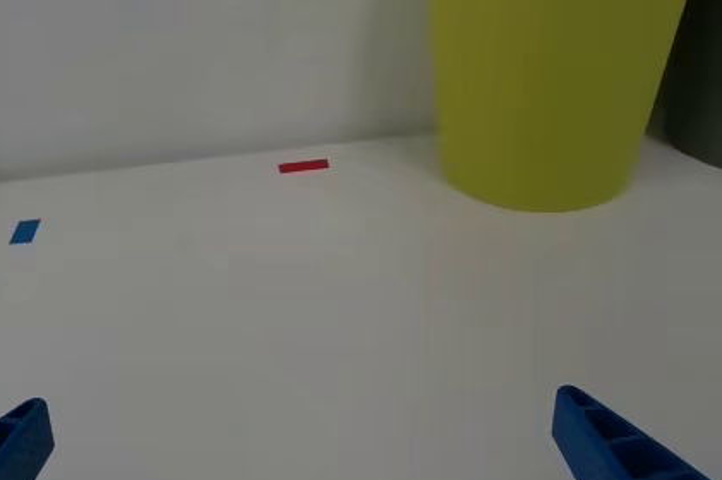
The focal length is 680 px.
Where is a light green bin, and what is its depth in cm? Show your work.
Pixel: (561, 38)
Endpoints: (432, 47), (676, 29)
Apparent span = √((676 − 432)² + (47 − 29)²) = 245 px
Real span ≈ 17.1 cm
Depth = focal length × real span ÷ apparent span = 680 × 17.1 ÷ 245 = 47.5 cm
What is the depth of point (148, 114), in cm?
63.2
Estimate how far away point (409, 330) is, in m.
0.422
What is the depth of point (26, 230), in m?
0.573
